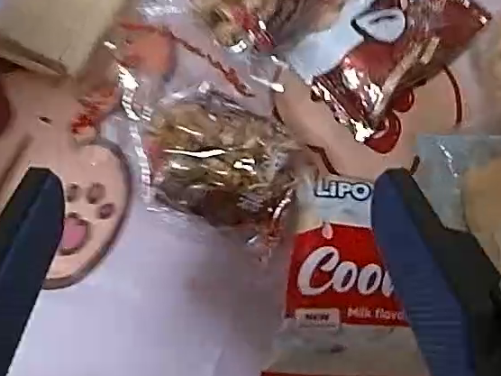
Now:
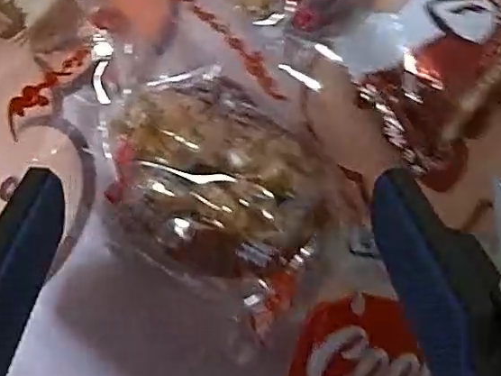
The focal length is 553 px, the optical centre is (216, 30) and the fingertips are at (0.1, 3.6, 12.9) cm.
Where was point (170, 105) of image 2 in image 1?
[179, 112]
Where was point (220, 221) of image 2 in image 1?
[222, 182]
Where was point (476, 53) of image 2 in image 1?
[392, 49]
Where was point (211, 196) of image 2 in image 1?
[213, 165]
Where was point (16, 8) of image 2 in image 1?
[60, 64]
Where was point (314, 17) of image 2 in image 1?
[269, 41]
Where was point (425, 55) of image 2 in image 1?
[354, 56]
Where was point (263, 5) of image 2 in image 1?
[232, 38]
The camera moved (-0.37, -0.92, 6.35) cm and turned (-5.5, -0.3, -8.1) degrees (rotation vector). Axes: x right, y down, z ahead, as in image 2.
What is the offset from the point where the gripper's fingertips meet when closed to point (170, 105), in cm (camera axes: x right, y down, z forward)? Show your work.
Match in image 1: (179, 112)
Lens distortion: small
Without the rotation = (179, 112) rotated by (5.5, 0.3, 8.1) degrees = (175, 53)
Disparity in y = 53 − 105 = -52 px
Pixels from centre = 53 − 30 = 23 px
Depth = (focal length × move down − pixels from centre × move ahead) / disparity = (553 × (-0.92) − 23 × 6.35) / (-52) = (-508.76 − 146.05) / (-52) = -654.81 / (-52) = 12.6 cm
Right of the camera = (x − centre x) × depth / focal length = (170 − 216) × 12.6 / 553 = -1.0 cm
Down from the camera = (y − centre y) × depth / focal length = (105 − 30) × 12.6 / 553 = 1.7 cm
Offset = (right, down, depth) − fingertips = (-1.0, 1.7, 12.6) − (0.1, 3.6, 12.9) = (-1.1, -1.9, -0.3) cm
If I closed now, would that point be between the fingertips? no
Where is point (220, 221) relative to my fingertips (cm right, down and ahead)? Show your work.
Match in image 1: (222, 182)
Lens distortion: small
Without the rotation = (222, 182) rotated by (5.5, 0.3, 8.1) degrees = (207, 126)
Disparity in y = 126 − 221 = -95 px
Pixels from centre = 126 − 30 = 96 px
Depth = (focal length × move down − pixels from centre × move ahead) / disparity = (553 × (-0.92) − 96 × 6.35) / (-95) = (-508.76 − 609.6) / (-95) = -1118.36 / (-95) = 11.8 cm
Right of the camera = (x − centre x) × depth / focal length = (220 − 216) × 11.8 / 553 = 0.1 cm
Down from the camera = (y − centre y) × depth / focal length = (221 − 30) × 11.8 / 553 = 4.1 cm
Offset = (right, down, depth) − fingertips = (0.1, 4.1, 11.8) − (0.1, 3.6, 12.9) = (0.0, 0.5, -1.1) cm
If I closed now, would that point be between the fingertips? yes
